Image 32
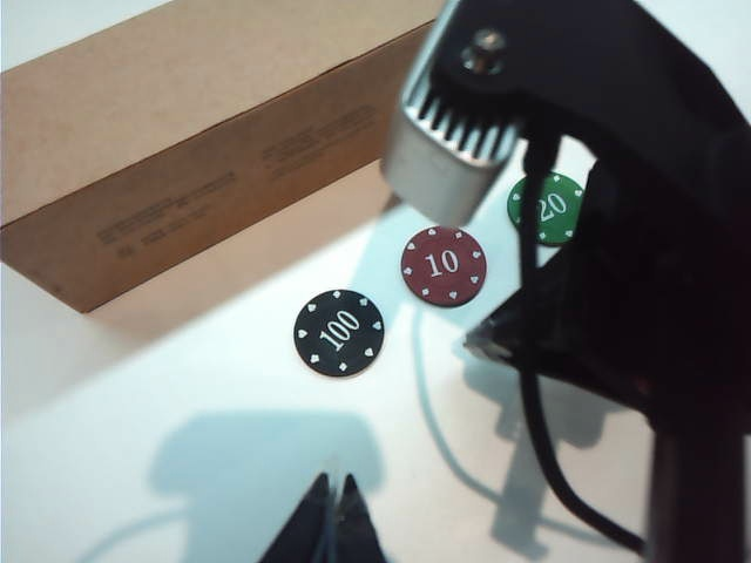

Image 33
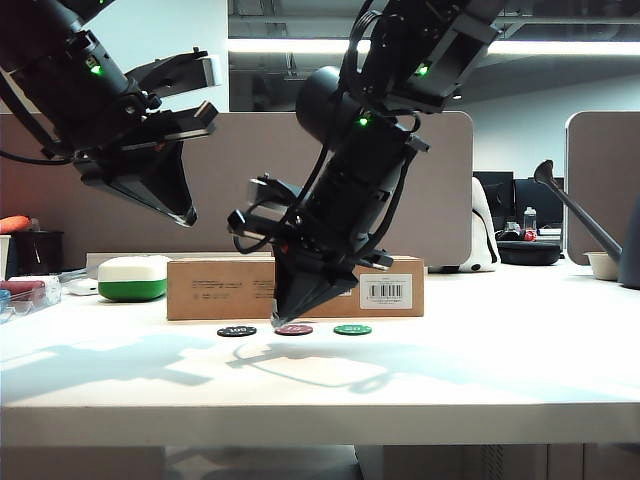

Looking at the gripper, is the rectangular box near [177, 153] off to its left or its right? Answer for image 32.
left

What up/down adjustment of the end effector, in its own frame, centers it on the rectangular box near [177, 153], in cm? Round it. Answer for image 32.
3 cm up

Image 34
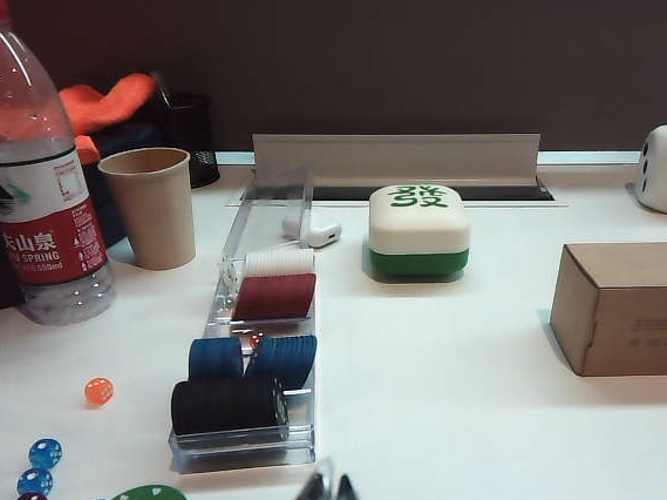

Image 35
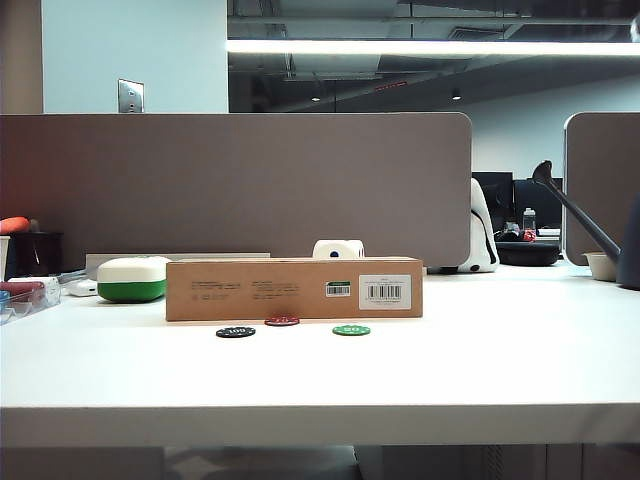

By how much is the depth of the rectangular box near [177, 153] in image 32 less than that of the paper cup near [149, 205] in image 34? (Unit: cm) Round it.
26 cm

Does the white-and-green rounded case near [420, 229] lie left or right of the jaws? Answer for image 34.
right

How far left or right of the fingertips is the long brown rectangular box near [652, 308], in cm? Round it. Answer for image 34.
17 cm right

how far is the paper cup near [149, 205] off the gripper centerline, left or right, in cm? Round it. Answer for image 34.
19 cm left

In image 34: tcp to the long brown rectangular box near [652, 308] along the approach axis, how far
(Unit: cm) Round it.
22 cm

